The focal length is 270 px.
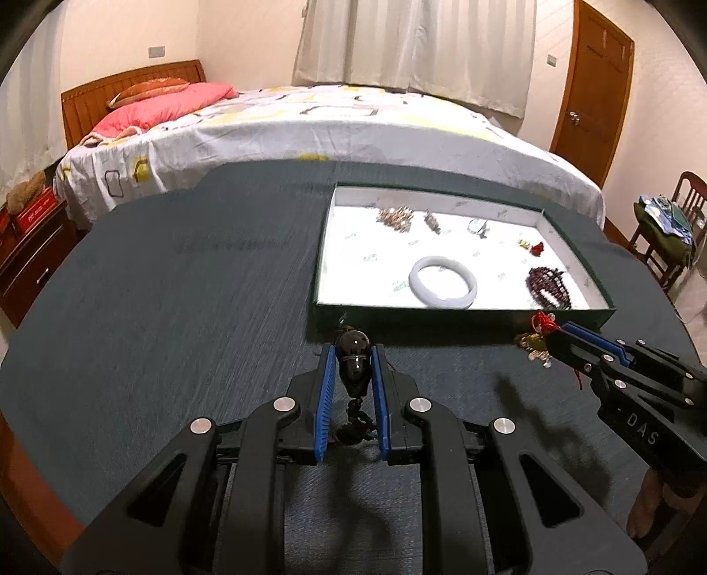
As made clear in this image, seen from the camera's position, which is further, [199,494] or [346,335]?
[346,335]

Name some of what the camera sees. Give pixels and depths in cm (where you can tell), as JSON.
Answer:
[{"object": "chair", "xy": [666, 244]}, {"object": "black gourd pendant", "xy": [353, 366], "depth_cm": 11.2}]

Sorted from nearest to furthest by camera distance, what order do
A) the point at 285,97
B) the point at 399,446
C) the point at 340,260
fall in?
the point at 399,446
the point at 340,260
the point at 285,97

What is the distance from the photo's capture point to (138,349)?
180mm

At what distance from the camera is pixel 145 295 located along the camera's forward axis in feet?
0.733

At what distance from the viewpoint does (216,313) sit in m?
0.217

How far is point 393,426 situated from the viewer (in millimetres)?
72

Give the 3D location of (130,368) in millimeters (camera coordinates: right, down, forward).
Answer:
(-190, 70, 166)

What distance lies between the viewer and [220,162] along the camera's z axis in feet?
1.894

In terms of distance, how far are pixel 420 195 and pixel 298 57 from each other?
6.191 ft

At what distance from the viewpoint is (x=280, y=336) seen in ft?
0.679

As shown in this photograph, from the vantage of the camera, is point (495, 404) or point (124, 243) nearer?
point (495, 404)

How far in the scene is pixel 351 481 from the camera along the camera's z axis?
0.439ft

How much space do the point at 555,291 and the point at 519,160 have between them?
437 mm

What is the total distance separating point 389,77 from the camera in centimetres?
142.9

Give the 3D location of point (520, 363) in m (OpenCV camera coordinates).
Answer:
(0.144, 0.067, 0.198)

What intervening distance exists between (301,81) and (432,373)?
6.754 ft

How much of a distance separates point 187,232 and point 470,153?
58.4 cm
